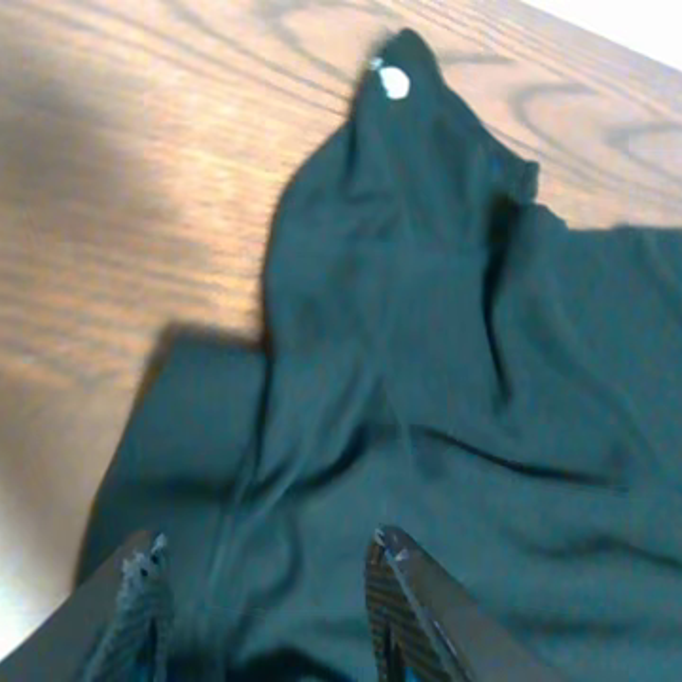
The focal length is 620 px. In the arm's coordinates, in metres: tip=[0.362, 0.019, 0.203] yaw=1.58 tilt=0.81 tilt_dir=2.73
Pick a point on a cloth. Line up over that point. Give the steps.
Cloth: pixel (516, 394)
Going straight down, the gripper lands at: (83, 523)
Gap right in the picture ≈ 0.268 m
Gap up in the picture ≈ 0.082 m
Picture right, in the arm's axes = (cos(yaw), sin(yaw)) = (cos(1.58), sin(1.58)) = (-0.009, 1.000)
Picture up, in the arm's axes = (-sin(yaw), cos(yaw)) = (-1.000, -0.009)
Move = gap right · picture right + gap up · picture up = 0.268 · (-0.009, 1.000) + 0.082 · (-1.000, -0.009) = (-0.084, 0.267) m
Goal = tip + move = (0.362, 0.019) + (-0.084, 0.267) = (0.278, 0.286) m
Distance to move = √((-0.084)² + 0.267²) = 0.280 m
Lined up already (within 0.02 m)? 0.280 ≥ 0.02, so no
